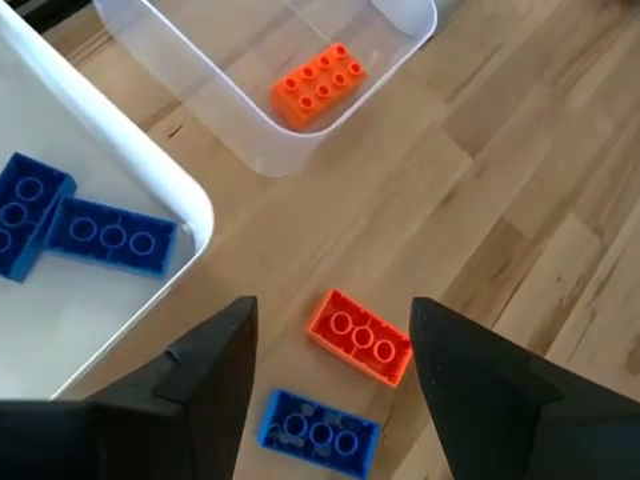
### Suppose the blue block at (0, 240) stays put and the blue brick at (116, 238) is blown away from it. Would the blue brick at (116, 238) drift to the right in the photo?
yes

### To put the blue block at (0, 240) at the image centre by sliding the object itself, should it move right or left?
right

